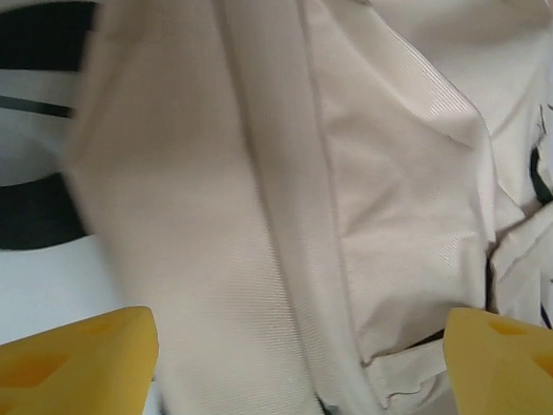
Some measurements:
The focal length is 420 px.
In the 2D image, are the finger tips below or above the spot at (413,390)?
The finger tips appear above the spot at (413,390) in the 2D image.
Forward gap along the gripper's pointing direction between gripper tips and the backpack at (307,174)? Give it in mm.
It's 58 millimetres.
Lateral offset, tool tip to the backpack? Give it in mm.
Roughly 3 millimetres right.
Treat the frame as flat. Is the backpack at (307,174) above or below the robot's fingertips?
In the frame, the backpack at (307,174) is above the robot's fingertips.
